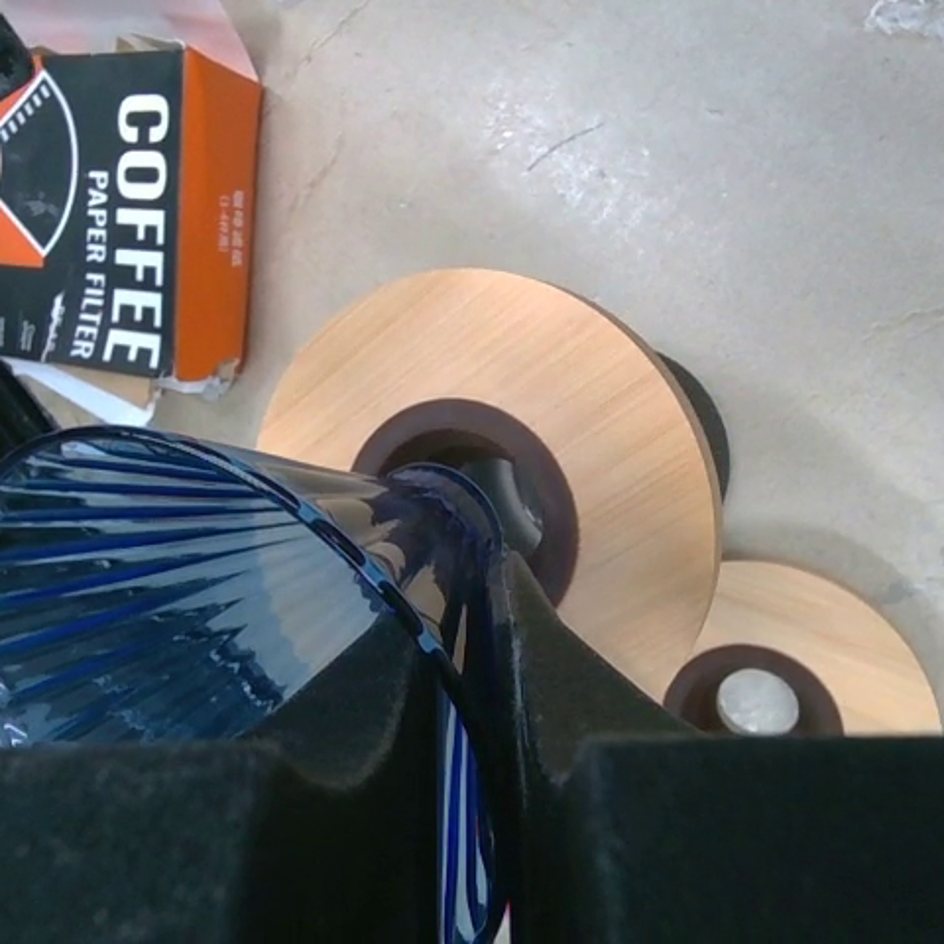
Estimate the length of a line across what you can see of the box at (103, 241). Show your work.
Physical span ~ 13.7 cm
Opposite edges: (95, 385), (116, 51)
Span in pixels = sqrt((116 - 95)**2 + (385 - 51)**2) = 335 px
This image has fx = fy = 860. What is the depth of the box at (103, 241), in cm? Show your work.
Distance from the camera = focal length * physical span / span in pixels = 860 * 13.7 / 335 = 35.2 cm
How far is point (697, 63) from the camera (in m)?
0.300
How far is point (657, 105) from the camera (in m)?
0.308
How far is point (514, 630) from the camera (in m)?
0.103
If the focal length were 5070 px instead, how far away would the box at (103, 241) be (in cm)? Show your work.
Distance from the camera = focal length * physical span / span in pixels = 5070 * 13.7 / 335 = 207.3 cm
